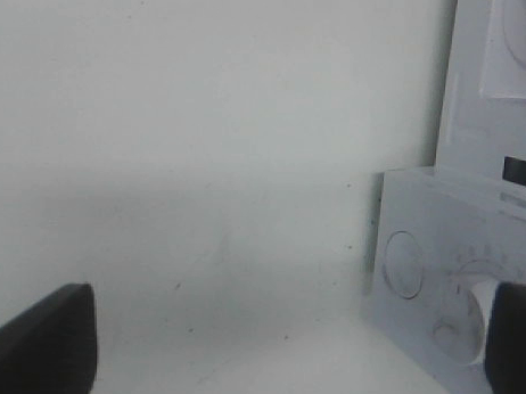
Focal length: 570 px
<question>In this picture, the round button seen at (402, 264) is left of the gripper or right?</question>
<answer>right</answer>
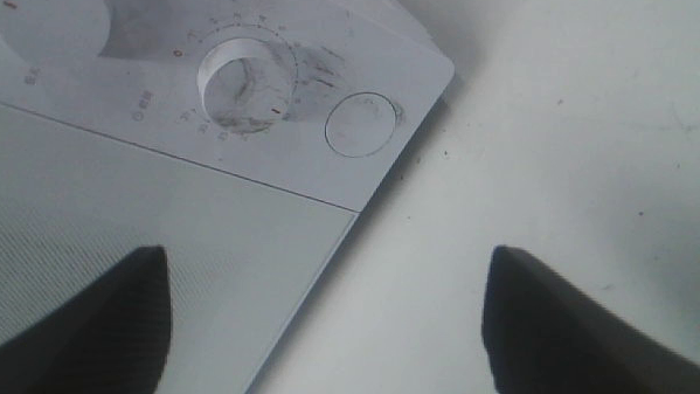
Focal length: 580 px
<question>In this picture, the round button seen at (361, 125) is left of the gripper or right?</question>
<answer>right</answer>
